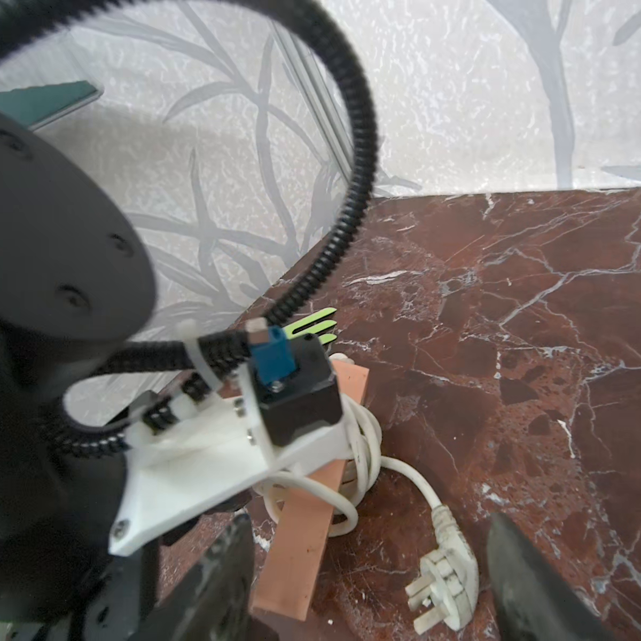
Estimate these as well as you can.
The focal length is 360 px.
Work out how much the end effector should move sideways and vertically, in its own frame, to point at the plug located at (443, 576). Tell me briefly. You'd move 4.0 cm to the right and 11.3 cm down.
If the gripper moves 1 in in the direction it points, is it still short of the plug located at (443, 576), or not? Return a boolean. True
